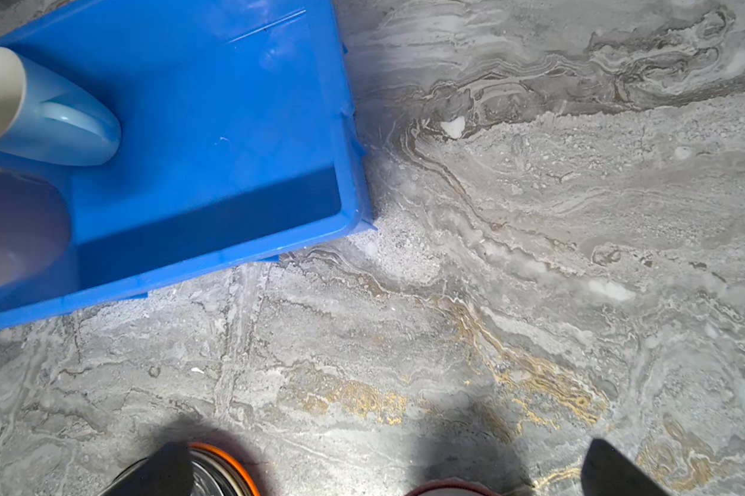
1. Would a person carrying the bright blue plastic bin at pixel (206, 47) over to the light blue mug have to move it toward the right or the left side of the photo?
Left.
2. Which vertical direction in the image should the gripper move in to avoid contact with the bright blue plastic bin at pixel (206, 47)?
Down.
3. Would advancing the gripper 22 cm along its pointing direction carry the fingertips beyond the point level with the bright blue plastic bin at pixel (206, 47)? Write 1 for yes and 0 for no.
0
